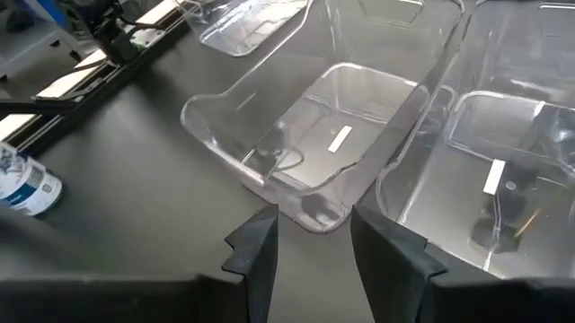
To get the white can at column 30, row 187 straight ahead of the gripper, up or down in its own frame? down
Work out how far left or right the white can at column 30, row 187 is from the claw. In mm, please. left 340
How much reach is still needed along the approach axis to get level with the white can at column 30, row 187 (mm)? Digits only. 237
